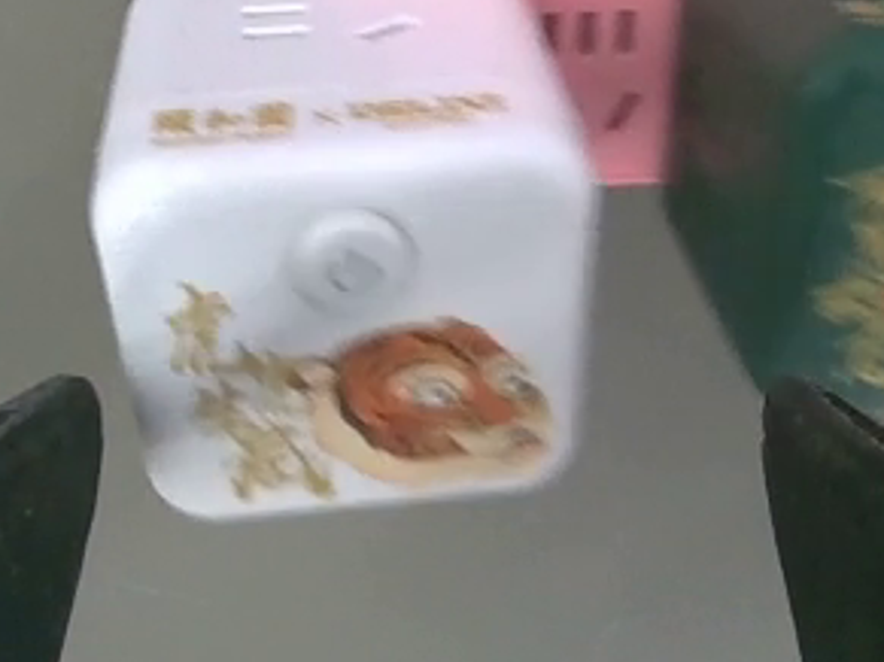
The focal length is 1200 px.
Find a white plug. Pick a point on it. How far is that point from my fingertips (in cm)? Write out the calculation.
Where the fingertips would meet: pixel (431, 403), depth ≈ 14.9 cm
White plug: pixel (344, 198), depth ≈ 13.1 cm
Forward = object depth - fingertip depth = 13.1 - 14.9 = -1.8 cm
Right of the fingertips ≈ -0.9 cm
Down from the fingertips ≈ -2.5 cm
Straight-line distance = √(forward² + right² + down²) = √((-1.8)² + (-0.9)² + (-2.5)²) = 3.2 cm
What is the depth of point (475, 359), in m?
0.142
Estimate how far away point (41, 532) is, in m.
0.125
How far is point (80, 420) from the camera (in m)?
0.139
